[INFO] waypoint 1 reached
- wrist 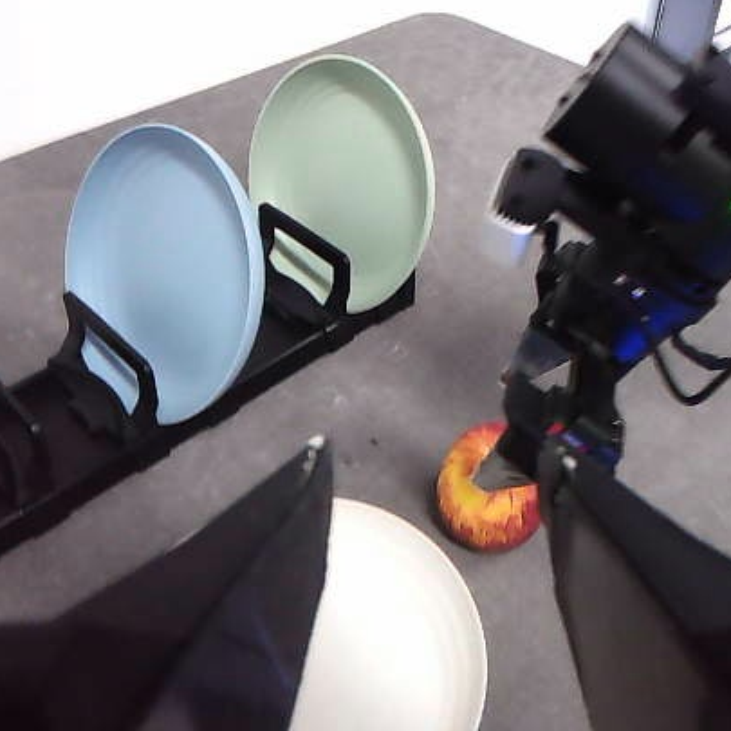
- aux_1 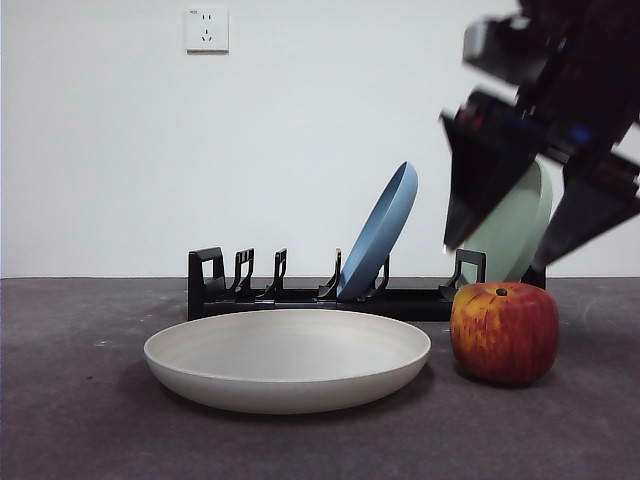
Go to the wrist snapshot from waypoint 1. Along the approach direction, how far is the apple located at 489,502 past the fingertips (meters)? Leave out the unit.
0.292
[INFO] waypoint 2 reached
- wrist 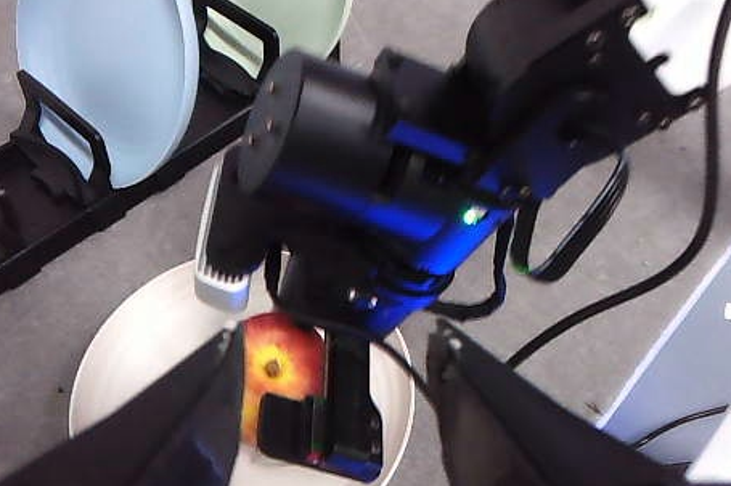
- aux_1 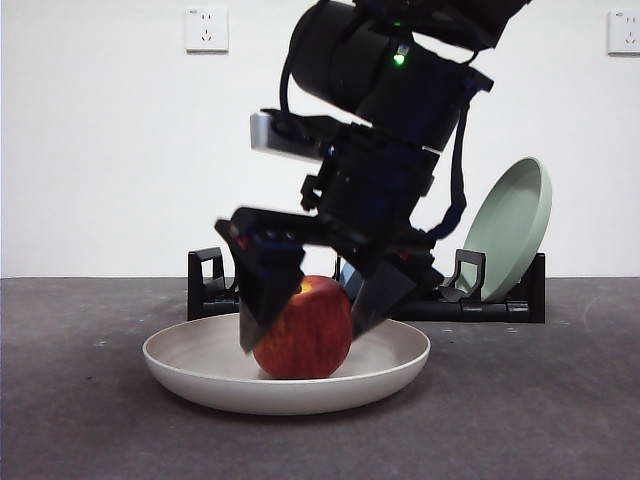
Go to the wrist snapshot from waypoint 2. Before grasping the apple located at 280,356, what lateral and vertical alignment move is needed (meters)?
left: 0.033 / down: 0.159
